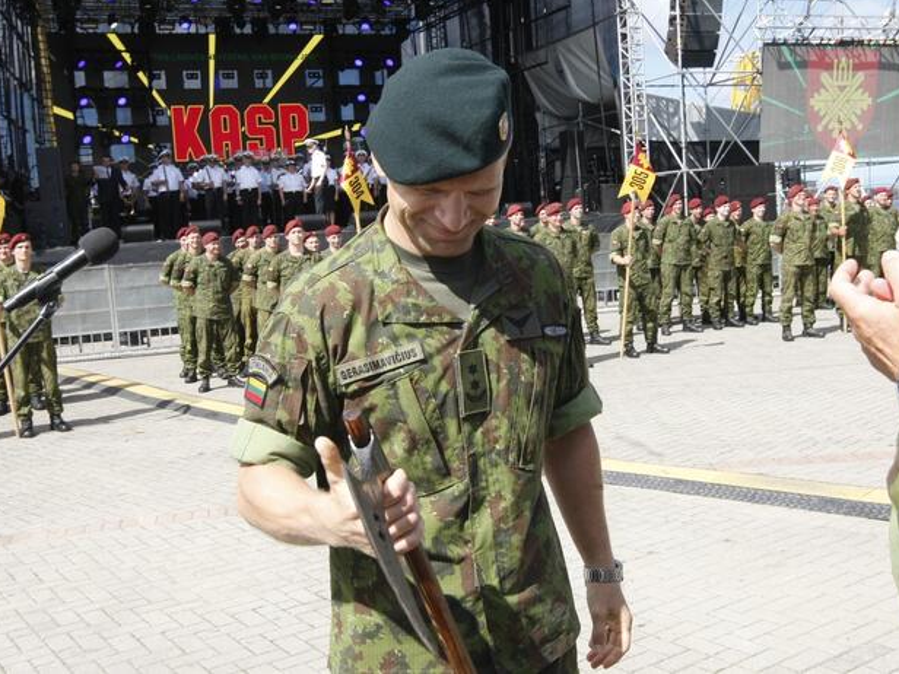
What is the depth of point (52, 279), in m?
3.23
